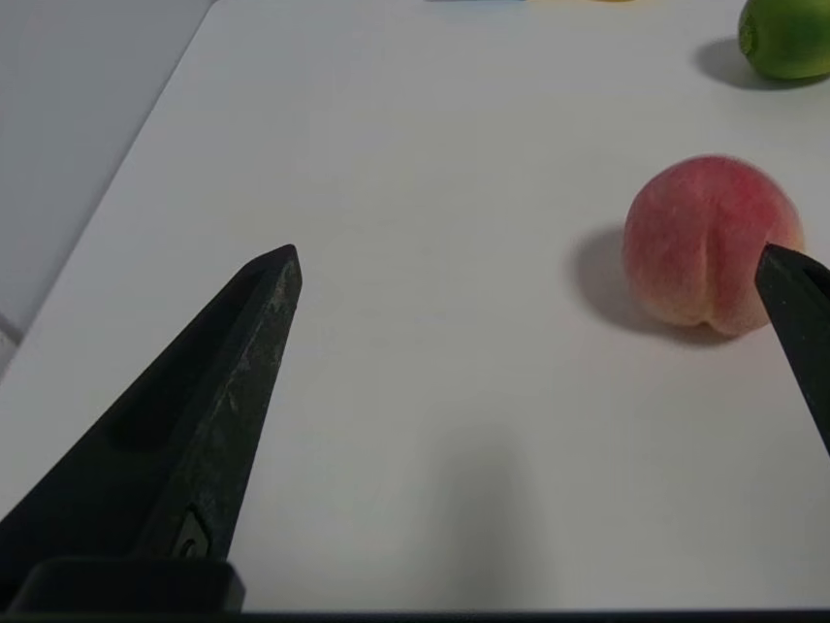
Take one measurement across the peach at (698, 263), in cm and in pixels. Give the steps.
True span ≈ 7.2 cm
Opposite edges: (669, 323), (748, 163)
Apparent span = √((748 - 669)² + (323 - 163)²) = 178 px
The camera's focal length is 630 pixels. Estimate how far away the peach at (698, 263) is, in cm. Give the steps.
Depth = focal length · true span / apparent span = 630 · 7.2 / 178 = 25.5 cm
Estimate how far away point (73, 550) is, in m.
0.06
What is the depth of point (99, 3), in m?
0.39
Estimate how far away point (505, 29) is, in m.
0.47
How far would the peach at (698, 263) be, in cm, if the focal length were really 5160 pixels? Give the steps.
Depth = focal length · true span / apparent span = 5160 · 7.2 / 178 = 208.7 cm
